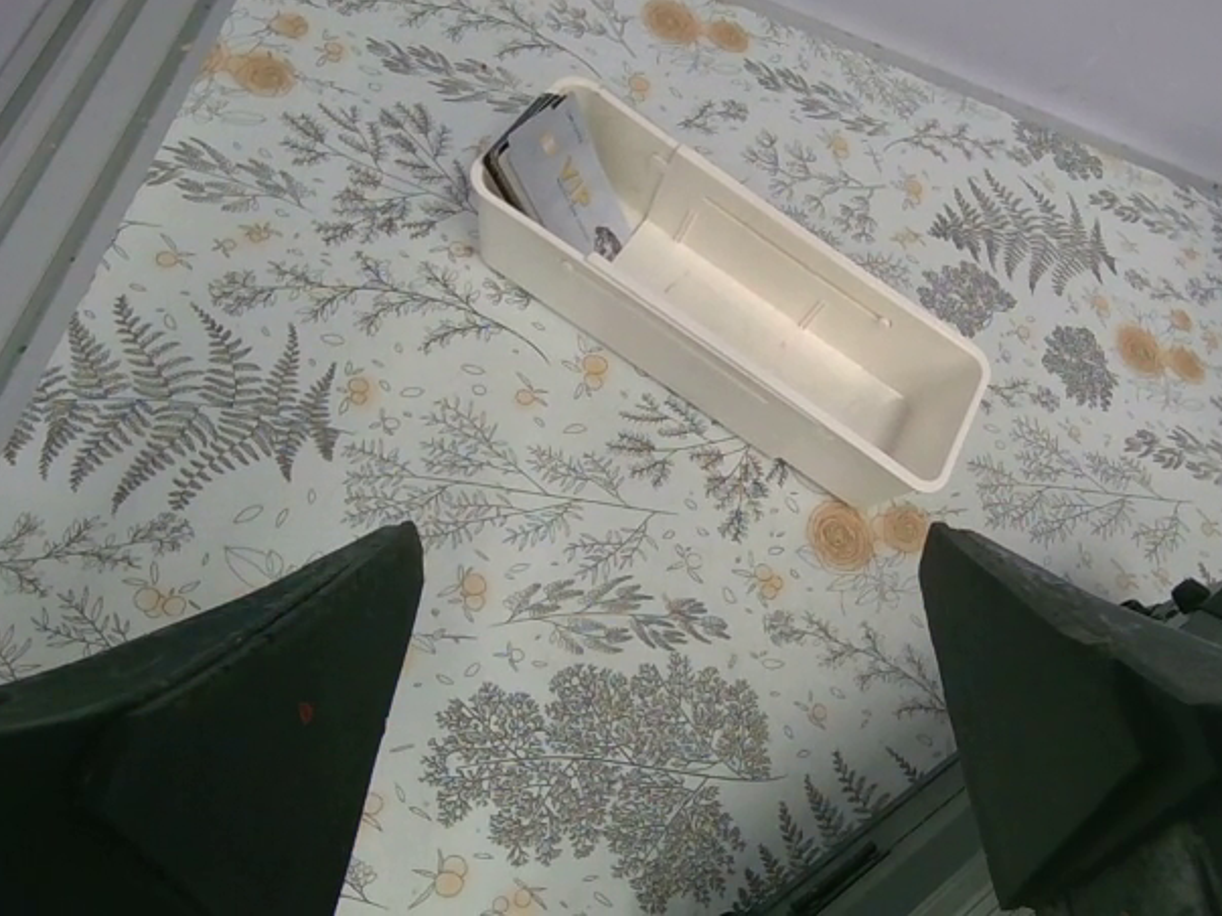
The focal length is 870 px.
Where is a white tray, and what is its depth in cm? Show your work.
Position in the image: (730, 302)
Endpoints: (667, 384), (783, 215)
Size in pixels = √((783 − 667)² + (384 − 215)²) = 205 px
Physical size ≈ 10.6 cm
Depth = focal length × physical size / size in pixels = 870 × 10.6 / 205 = 45.0 cm
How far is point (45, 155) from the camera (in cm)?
42.1
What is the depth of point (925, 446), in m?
0.458
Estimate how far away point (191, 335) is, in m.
0.393
